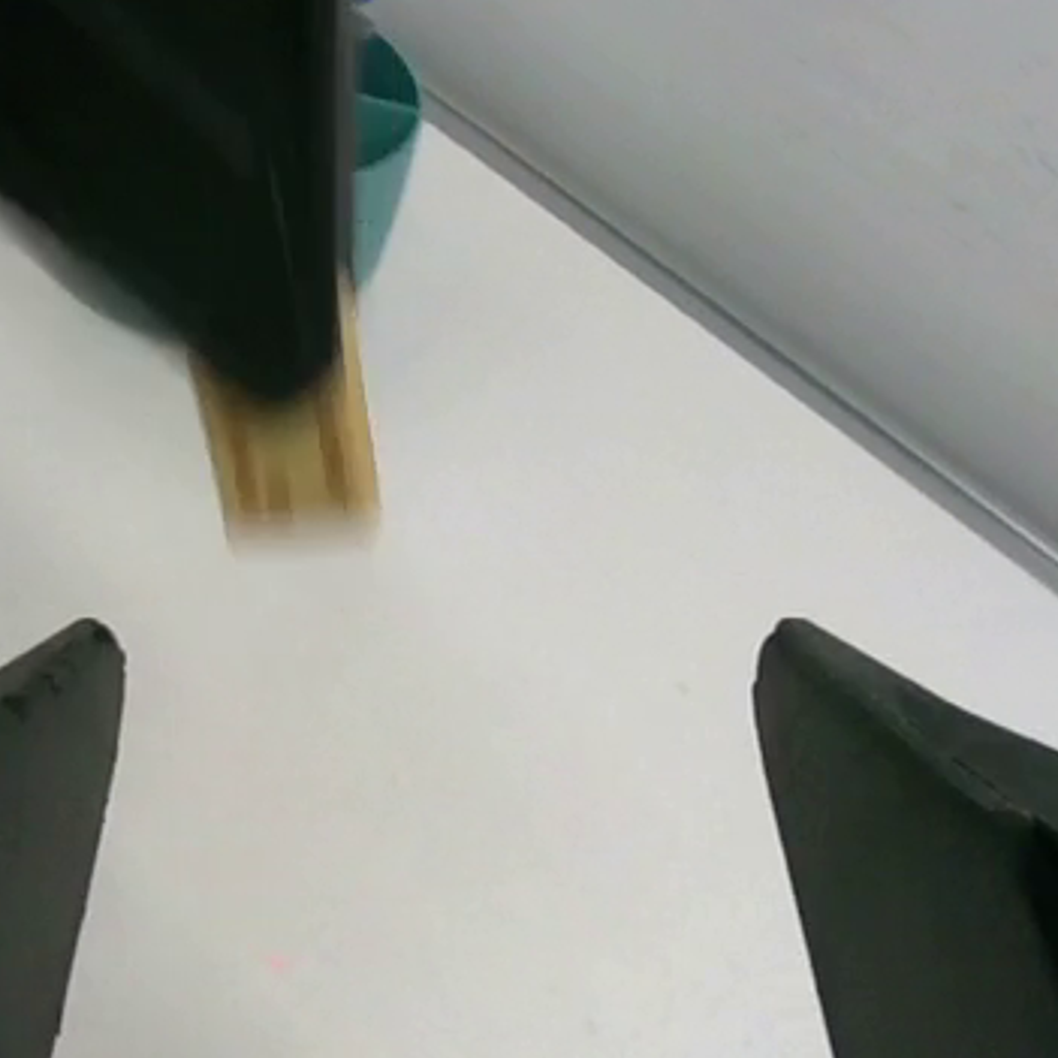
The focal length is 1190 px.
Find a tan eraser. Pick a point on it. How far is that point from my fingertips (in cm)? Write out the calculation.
Where the fingertips would meet: pixel (438, 656), depth: about 14.9 cm
Tan eraser: pixel (290, 462), depth: about 16.7 cm
Ahead = object depth - fingertip depth = 16.7 - 14.9 = 1.8 cm
Right of the fingertips: about -2.1 cm
Down from the fingertips: about -2.4 cm
Total distance = sqrt(ahead^2 + right^2 + down^2) = sqrt(1.8^2 + (-2.1)^2 + (-2.4)^2) = 3.7 cm
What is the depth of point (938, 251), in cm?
58.0
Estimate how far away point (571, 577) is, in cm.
47.1
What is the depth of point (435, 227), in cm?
59.1
